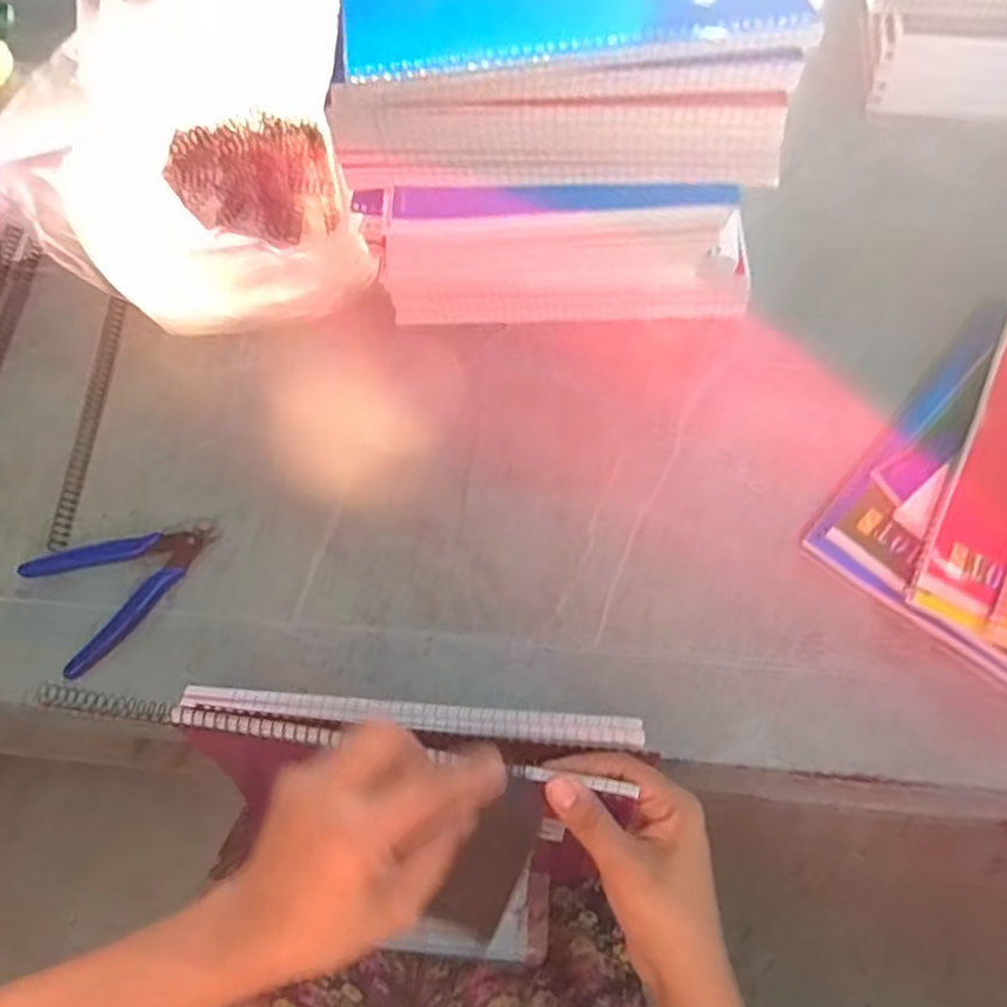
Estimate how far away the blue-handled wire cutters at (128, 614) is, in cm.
46.1
